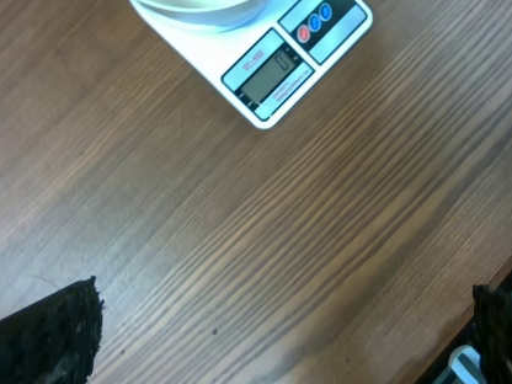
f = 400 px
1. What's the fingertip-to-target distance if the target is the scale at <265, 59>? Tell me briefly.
The distance separating the scale at <265, 59> from the fingertips is 28.9 centimetres.
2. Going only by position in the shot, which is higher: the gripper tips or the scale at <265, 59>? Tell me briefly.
The scale at <265, 59> is higher in the shot.
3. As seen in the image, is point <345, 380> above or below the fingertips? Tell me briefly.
In the image, point <345, 380> is below the fingertips.
